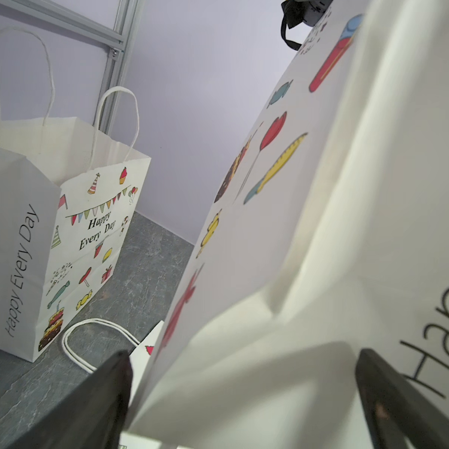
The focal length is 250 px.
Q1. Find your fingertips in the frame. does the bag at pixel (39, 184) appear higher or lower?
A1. higher

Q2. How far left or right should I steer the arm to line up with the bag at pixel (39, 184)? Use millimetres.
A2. left: 217

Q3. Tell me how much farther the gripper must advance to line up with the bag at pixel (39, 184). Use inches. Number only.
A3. 7.8

